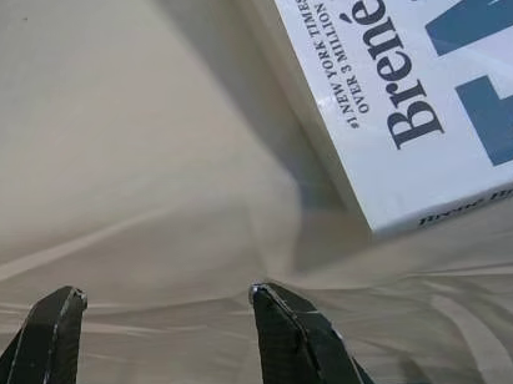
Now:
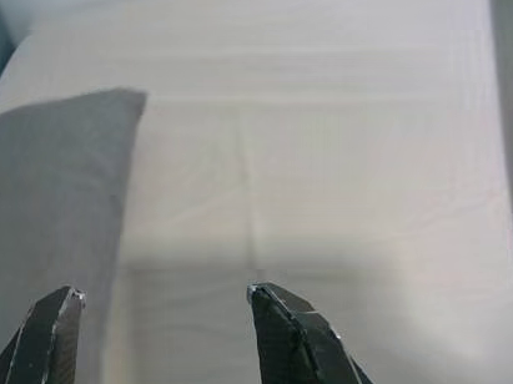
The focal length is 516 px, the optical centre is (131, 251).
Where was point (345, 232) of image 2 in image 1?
out of view
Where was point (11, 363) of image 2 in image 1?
on the gripper
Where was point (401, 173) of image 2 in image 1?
out of view
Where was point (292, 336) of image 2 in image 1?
on the gripper
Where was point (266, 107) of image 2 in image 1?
out of view
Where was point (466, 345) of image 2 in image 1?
out of view
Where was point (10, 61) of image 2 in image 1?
out of view
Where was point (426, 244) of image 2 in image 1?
out of view
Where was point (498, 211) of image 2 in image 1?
out of view
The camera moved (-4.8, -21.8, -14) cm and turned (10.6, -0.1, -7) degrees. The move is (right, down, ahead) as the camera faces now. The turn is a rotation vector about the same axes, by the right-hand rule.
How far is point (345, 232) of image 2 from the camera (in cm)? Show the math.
Match in image 1: out of view, so can't triangulate
Depth ≈ 47.9 cm
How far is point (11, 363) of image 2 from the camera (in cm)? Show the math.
Match in image 1: it moves with the camera, so can't triangulate
Depth ≈ 8.2 cm
